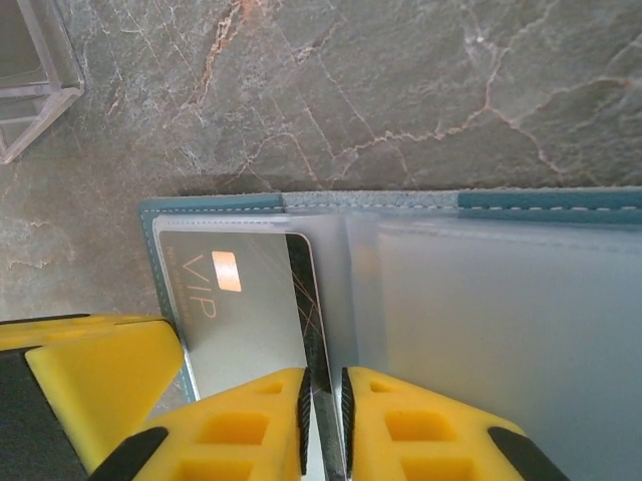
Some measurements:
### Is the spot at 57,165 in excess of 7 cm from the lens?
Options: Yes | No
Yes

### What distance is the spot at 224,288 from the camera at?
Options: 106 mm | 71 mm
106 mm

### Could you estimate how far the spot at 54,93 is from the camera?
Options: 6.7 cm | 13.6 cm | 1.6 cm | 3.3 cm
13.6 cm

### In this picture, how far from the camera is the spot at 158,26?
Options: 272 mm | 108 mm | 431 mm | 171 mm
108 mm

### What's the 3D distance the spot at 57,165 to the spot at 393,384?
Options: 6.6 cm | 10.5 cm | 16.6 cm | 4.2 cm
16.6 cm

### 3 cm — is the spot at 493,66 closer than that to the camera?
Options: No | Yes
No

